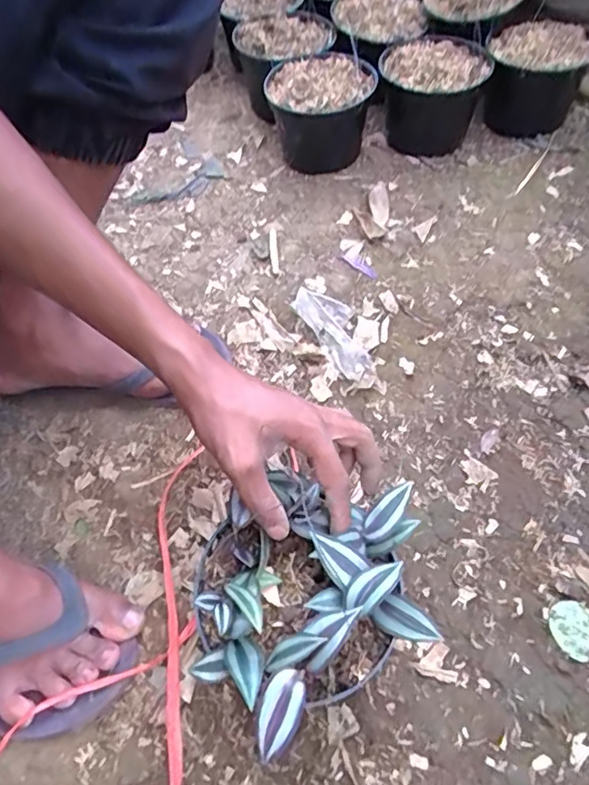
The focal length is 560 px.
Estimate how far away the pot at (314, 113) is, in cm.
79.4
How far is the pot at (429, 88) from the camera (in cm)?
78.8
